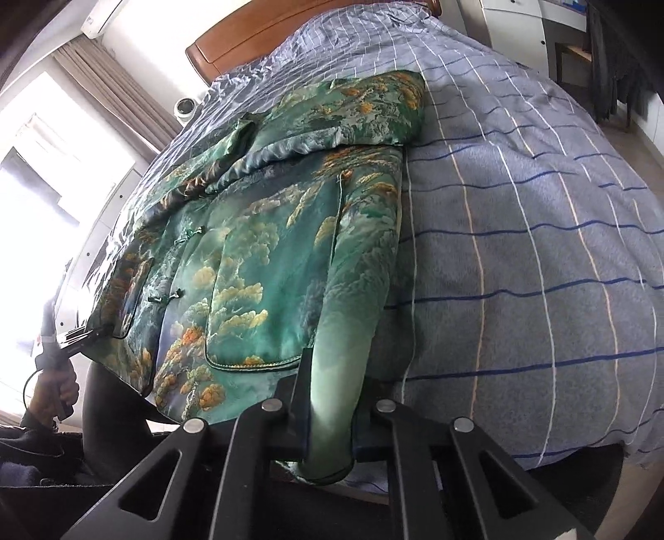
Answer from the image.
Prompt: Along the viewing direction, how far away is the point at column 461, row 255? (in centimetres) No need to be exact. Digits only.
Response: 16

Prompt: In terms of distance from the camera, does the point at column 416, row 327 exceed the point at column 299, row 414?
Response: yes

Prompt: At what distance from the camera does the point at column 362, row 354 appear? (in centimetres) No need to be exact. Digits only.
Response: 9

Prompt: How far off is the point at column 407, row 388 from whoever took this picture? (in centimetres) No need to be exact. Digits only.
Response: 14

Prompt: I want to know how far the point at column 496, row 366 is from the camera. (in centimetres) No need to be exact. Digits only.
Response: 12

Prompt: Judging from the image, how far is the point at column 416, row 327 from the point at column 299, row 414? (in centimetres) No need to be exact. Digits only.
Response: 10

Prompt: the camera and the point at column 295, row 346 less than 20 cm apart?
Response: yes

